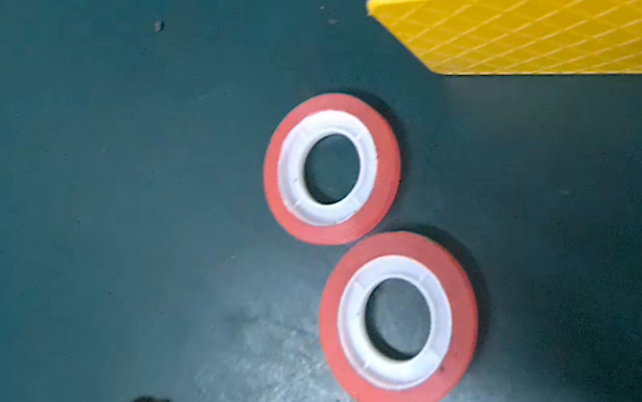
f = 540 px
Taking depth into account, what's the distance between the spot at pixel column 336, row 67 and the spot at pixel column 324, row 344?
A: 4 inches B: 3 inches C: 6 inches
A

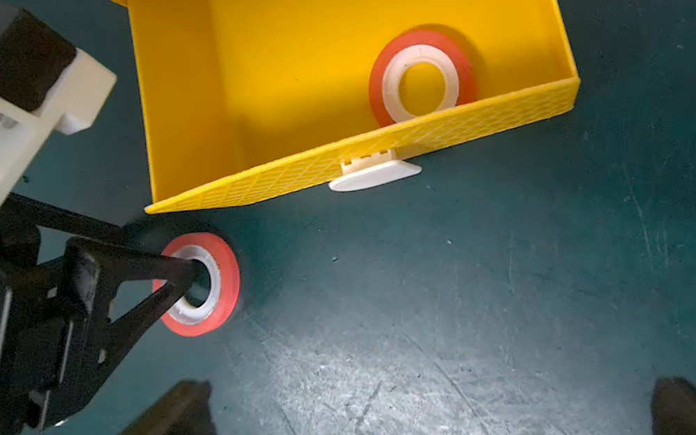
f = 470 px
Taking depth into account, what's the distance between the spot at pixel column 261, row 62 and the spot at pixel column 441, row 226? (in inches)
5 inches

